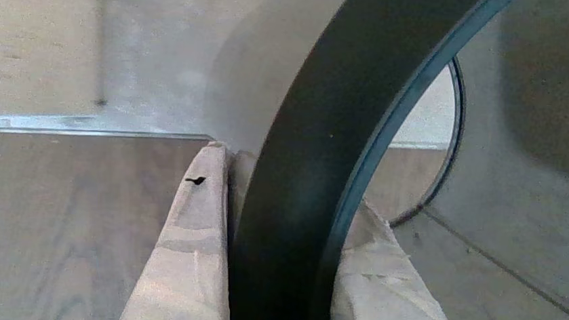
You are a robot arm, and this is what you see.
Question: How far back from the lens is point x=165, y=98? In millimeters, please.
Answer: Its depth is about 510 mm.

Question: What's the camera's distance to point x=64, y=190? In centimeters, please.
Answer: That's 49.3 cm.

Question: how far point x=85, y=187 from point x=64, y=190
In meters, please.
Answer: Just about 0.025 m.

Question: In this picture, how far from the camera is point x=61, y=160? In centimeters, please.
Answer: About 49.0 cm from the camera.

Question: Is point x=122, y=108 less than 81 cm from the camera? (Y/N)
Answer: Y

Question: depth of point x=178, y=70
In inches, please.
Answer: Roughly 20.1 in from the viewpoint.

